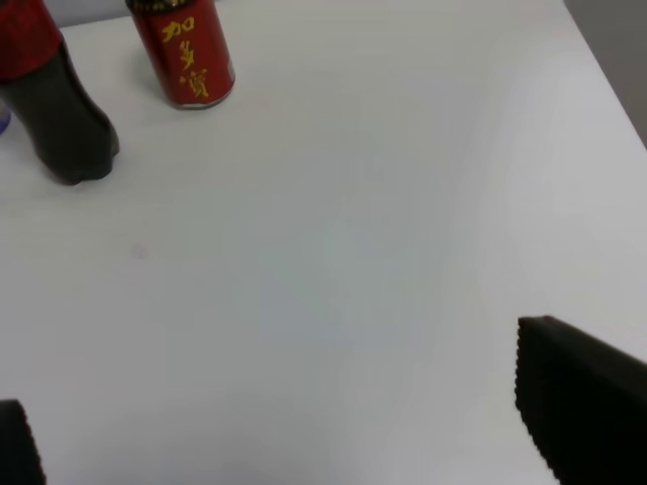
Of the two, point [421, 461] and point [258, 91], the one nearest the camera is point [421, 461].
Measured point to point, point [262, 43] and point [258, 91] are 71 mm apart.
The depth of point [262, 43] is 569 mm.
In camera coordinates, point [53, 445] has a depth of 338 mm.
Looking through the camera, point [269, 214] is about 435 mm away.
